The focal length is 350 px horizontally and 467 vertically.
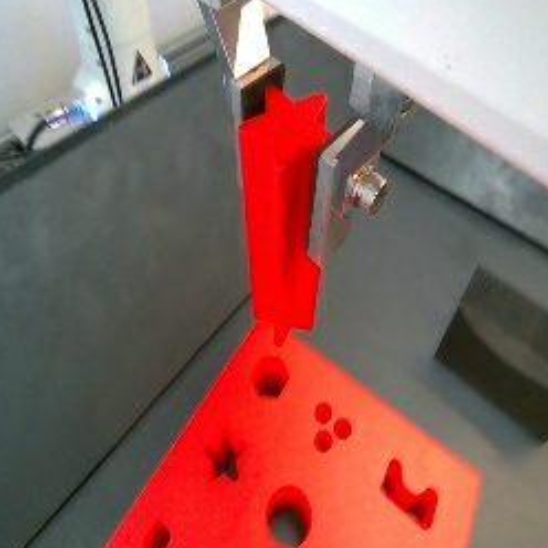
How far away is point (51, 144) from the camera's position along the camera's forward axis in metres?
0.33

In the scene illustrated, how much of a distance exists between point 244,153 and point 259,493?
0.23 m

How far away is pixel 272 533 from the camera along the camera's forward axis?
303 millimetres

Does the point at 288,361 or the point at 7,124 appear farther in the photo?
the point at 7,124

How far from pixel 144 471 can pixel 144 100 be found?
29.7 cm

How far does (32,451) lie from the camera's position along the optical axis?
0.31 metres

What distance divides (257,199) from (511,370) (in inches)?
13.19

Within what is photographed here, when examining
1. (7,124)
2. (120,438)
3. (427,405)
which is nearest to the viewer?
(120,438)

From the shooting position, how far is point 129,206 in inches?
14.35

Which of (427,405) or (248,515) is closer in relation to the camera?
(248,515)

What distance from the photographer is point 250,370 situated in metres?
0.34

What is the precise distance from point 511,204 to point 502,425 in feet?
0.86

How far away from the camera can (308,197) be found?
5.01 inches

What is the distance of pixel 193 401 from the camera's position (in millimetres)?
378

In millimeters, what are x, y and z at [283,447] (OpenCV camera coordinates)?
(9, 115, 305)

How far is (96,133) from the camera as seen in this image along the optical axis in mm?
350

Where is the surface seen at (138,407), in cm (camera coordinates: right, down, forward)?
(-14.4, 10.7, 36.3)

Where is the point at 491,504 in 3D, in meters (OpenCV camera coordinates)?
(0.207, 0.165, 0.329)

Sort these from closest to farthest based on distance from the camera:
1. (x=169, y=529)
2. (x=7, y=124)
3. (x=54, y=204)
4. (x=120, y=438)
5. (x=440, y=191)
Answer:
(x=169, y=529) < (x=54, y=204) < (x=120, y=438) < (x=440, y=191) < (x=7, y=124)

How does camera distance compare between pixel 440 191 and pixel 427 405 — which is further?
pixel 440 191

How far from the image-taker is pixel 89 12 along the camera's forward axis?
1.494 ft

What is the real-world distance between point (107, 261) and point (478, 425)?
410 mm

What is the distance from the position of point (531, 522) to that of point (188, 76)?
1.632 feet
